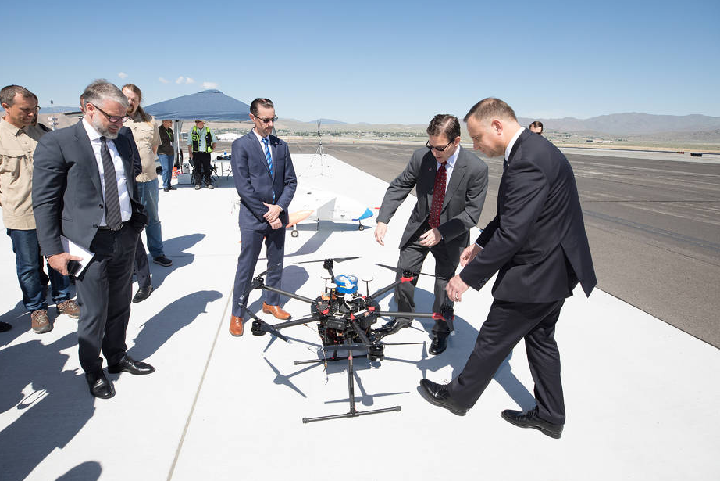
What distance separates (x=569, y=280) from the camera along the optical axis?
245 cm

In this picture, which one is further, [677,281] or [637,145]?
[637,145]

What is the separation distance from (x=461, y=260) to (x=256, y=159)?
2.13 meters

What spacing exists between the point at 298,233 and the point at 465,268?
537 cm

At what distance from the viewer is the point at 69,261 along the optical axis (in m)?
2.48

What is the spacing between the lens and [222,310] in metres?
4.22

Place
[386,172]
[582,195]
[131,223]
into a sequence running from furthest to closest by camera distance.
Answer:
1. [386,172]
2. [582,195]
3. [131,223]

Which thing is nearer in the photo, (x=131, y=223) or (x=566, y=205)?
(x=566, y=205)

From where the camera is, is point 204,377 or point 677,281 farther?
point 677,281

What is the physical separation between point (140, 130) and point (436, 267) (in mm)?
5138

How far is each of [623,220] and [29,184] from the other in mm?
11184

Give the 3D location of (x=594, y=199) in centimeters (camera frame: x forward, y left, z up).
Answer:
(1219, -733, 128)

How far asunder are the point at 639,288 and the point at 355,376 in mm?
4338

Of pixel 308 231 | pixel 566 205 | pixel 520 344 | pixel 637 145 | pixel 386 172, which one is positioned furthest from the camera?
pixel 637 145

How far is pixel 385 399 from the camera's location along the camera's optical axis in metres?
2.92

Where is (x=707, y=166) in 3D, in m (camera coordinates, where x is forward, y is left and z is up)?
(26.47, -23.38, 5.01)

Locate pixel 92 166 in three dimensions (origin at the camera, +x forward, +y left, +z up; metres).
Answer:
(2.51, 1.83, 0.50)

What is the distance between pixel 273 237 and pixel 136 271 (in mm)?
1779

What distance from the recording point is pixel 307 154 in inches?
1247

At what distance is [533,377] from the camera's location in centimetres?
263

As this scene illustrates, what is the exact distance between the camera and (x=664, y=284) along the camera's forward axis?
5.41 metres

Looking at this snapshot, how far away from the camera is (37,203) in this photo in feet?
7.84

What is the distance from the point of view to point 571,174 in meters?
2.26
